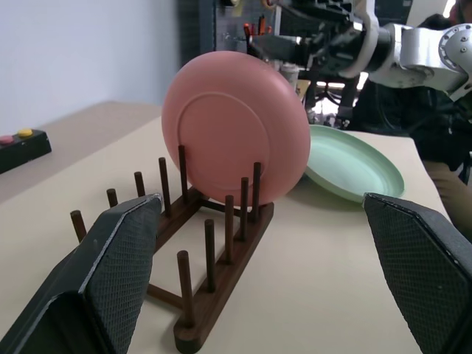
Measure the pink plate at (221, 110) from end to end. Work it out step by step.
Physical span ≈ 17.9 cm
Endpoints: (185, 65), (287, 191)
Span in pixels = √((287 - 185)² + (191 - 65)²) = 162 px
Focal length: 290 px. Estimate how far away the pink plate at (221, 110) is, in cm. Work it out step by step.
Distance = focal length × physical span / span in pixels = 290 × 17.9 / 162 = 32.0 cm
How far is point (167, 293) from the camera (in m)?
0.266
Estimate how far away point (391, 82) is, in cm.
33.8
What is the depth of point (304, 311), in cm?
25.8
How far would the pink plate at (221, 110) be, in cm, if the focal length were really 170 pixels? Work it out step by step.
Distance = focal length × physical span / span in pixels = 170 × 17.9 / 162 = 18.8 cm
